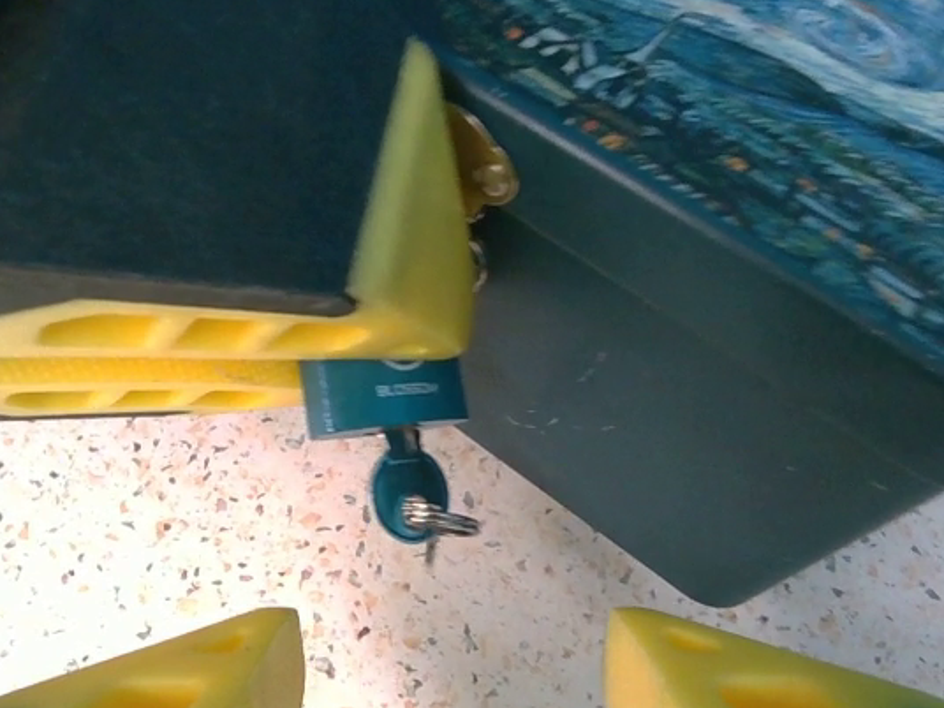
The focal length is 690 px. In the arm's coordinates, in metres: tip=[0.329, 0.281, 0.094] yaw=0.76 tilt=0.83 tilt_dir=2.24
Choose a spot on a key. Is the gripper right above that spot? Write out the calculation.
Key: at (405, 488)
Spot straight below the gripper: (421, 645)
Offset right in the picture ≈ -0.007 m
Offset up in the picture ≈ 0.020 m
Picture right, in the arm's axes = (cos(yaw), sin(yaw)) = (cos(0.76), sin(0.76)) = (0.725, 0.689)
Picture up, in the arm's axes = (-sin(yaw), cos(yaw)) = (-0.689, 0.725)
Move = offset right × picture right + offset up × picture up = -0.007 × (0.725, 0.689) + 0.020 × (-0.689, 0.725) = (-0.019, 0.010) m
New position = tip + move = (0.329, 0.281) + (-0.019, 0.010) = (0.310, 0.291) m
Length of the move = √((-0.019)² + 0.010²) = 0.021 m
Lined up (within 0.02 m)? 0.021 ≥ 0.02, so no
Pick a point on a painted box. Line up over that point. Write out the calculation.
Painted box: at (722, 150)
Spot straight below the gripper: (421, 645)
Offset right in the picture ≈ 0.035 m
Offset up in the picture ≈ 0.062 m
Picture right, in the arm's axes = (cos(yaw), sin(yaw)) = (cos(0.76), sin(0.76)) = (0.725, 0.689)
Picture up, in the arm's axes = (-sin(yaw), cos(yaw)) = (-0.689, 0.725)
Move = offset right × picture right + offset up × picture up = 0.035 × (0.725, 0.689) + 0.062 × (-0.689, 0.725) = (-0.017, 0.069) m
New position = tip + move = (0.329, 0.281) + (-0.017, 0.069) = (0.312, 0.350) m
Length of the move = √((-0.017)² + 0.069²) = 0.071 m
Lined up before moving (within 0.02 m)? 0.071 ≥ 0.02, so no
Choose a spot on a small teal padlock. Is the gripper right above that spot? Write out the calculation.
Small teal padlock: at (379, 393)
Spot straight below the gripper: (421, 645)
Offset right in the picture ≈ -0.011 m
Offset up in the picture ≈ 0.032 m
Picture right, in the arm's axes = (cos(yaw), sin(yaw)) = (cos(0.76), sin(0.76)) = (0.725, 0.689)
Picture up, in the arm's axes = (-sin(yaw), cos(yaw)) = (-0.689, 0.725)
Move = offset right × picture right + offset up × picture up = -0.011 × (0.725, 0.689) + 0.032 × (-0.689, 0.725) = (-0.030, 0.016) m
New position = tip + move = (0.329, 0.281) + (-0.030, 0.016) = (0.299, 0.297) m
Length of the move = √((-0.030)² + 0.016²) = 0.034 m
Lined up (within 0.02 m)? 0.034 ≥ 0.02, so no
